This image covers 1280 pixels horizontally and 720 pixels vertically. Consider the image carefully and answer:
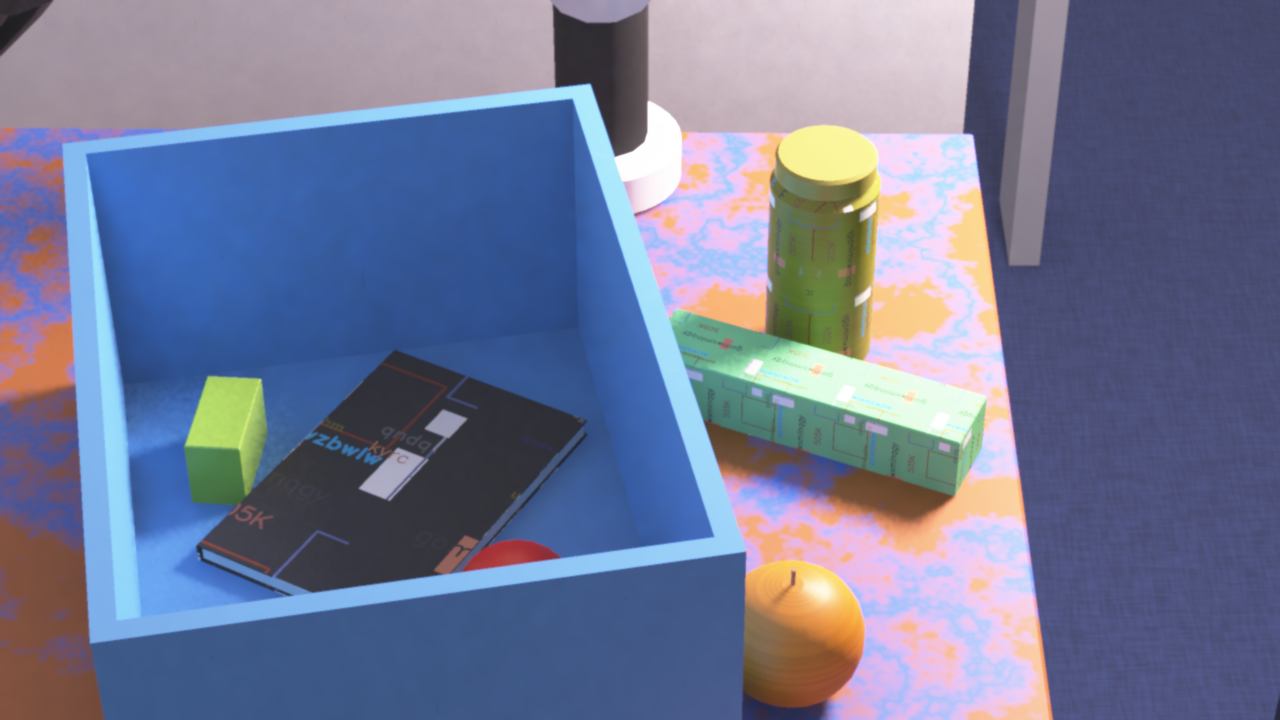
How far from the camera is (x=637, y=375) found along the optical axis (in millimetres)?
1423

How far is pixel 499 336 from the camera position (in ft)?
5.35

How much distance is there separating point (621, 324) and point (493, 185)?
0.499ft

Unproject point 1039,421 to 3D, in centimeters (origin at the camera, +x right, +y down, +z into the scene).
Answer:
(44.2, 6.8, 297.1)

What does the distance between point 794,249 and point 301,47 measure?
0.54 metres

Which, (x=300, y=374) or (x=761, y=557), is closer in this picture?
(x=761, y=557)

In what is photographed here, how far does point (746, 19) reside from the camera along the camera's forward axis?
1.91m

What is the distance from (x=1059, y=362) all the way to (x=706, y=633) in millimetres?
1841

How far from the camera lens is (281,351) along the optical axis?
63.23 inches

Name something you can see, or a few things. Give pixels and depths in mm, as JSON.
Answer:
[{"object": "jar", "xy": [823, 240], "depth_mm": 1535}, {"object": "box", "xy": [226, 440], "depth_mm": 1493}]

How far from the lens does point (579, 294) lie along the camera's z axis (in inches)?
63.56

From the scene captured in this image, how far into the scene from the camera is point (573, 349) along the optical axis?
5.323 ft

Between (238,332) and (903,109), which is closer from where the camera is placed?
(238,332)

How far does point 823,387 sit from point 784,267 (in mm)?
77

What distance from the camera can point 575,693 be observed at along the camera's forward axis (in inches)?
50.27

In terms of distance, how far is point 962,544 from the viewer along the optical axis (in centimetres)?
149.2

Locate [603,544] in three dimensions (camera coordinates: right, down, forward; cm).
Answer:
(-2.0, 10.2, 148.9)

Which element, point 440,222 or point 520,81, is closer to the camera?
point 440,222
